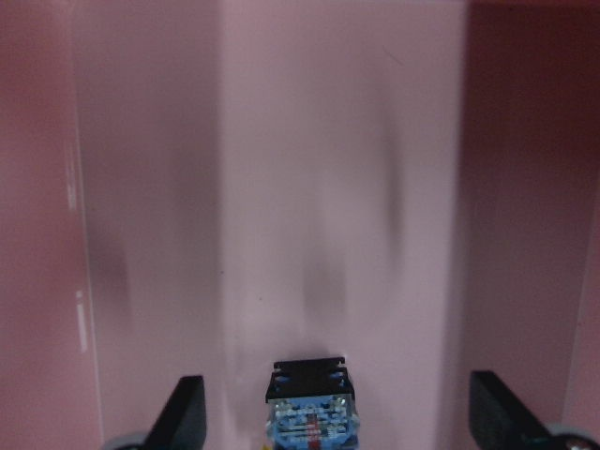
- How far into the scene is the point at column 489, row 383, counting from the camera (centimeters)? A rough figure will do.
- The distance from the camera to the point at column 489, row 383 is 13 centimeters.
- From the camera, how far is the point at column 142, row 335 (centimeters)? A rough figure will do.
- From where the picture was taken, the point at column 142, row 335 is about 19 centimeters away.
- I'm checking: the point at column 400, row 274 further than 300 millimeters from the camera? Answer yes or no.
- No
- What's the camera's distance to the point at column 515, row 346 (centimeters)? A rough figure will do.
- Measured from the camera, the point at column 515, row 346 is 19 centimeters away.
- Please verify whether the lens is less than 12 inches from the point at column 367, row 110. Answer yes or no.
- Yes
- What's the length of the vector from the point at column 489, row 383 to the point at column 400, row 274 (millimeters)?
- Going straight from the point at column 489, row 383 to the point at column 400, row 274 covers 63 millimeters.
